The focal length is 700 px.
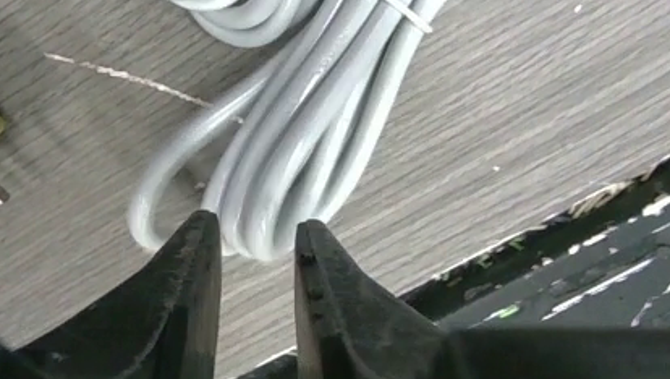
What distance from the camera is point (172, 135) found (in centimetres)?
20.7

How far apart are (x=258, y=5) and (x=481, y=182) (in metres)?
0.10

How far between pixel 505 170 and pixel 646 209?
0.05 meters

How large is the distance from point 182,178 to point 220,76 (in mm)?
35

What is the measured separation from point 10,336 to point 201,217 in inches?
5.21

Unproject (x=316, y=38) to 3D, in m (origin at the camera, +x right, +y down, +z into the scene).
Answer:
(-0.005, -0.039, 0.181)

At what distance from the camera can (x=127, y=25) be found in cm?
19.8

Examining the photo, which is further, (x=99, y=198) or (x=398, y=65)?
(x=99, y=198)

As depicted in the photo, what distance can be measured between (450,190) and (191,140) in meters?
0.08

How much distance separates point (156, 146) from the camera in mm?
213

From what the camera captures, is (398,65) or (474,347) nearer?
(474,347)

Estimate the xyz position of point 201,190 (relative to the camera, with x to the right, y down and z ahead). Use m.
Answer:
(-0.043, 0.000, 0.219)

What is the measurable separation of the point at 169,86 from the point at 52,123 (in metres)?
0.04

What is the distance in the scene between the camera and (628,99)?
22.1 centimetres

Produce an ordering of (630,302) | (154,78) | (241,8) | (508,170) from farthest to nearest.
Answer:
(630,302), (508,170), (154,78), (241,8)

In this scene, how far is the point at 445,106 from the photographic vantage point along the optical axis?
0.22 m

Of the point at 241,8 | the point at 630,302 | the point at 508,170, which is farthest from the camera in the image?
the point at 630,302

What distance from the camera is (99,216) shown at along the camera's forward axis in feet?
0.72

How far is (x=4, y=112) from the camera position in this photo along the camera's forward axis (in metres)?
0.20

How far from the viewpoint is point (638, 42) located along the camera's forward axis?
0.21 meters

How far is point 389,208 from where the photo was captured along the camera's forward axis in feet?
0.75

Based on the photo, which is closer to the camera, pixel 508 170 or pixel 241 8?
pixel 241 8

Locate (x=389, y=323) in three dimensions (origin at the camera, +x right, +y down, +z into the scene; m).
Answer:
(0.006, 0.016, 0.089)
